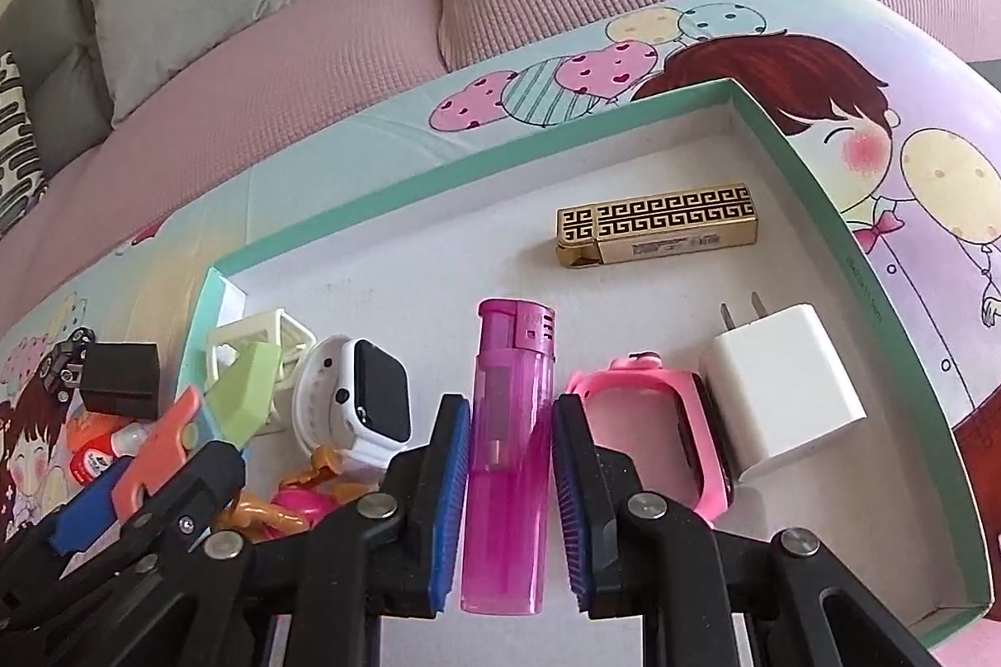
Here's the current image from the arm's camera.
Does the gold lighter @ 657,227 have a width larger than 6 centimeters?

No.

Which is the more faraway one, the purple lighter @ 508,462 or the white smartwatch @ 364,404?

The white smartwatch.

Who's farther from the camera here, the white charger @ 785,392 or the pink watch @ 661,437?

The pink watch.

